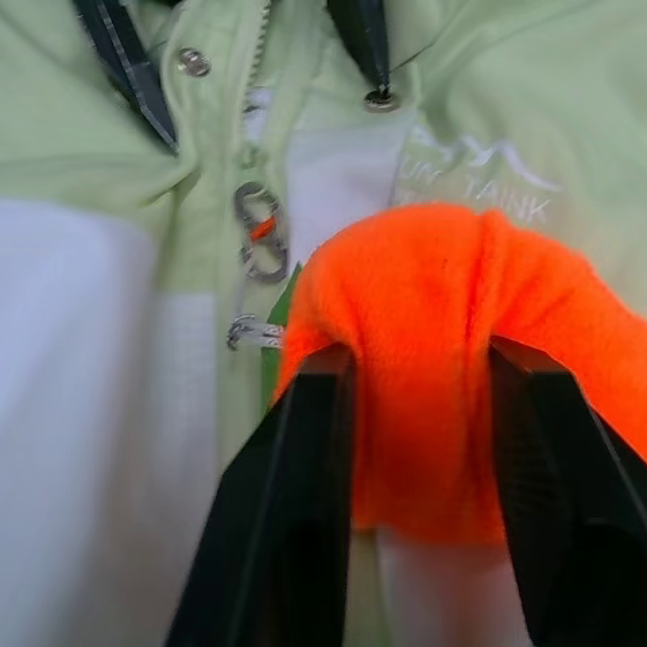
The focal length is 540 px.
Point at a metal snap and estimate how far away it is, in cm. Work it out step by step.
Location: (196, 66)
Edge pixels: (178, 56), (210, 71)
Size in the image = √((210 - 178)² + (71 - 56)²) = 35 px
Physical size ≈ 1.1 cm
Distance from the camera = focal length × physical size / size in the image = 540 × 1.1 / 35 = 17.0 cm
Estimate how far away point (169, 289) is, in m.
0.134
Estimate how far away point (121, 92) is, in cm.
15.7
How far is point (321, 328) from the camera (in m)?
0.096
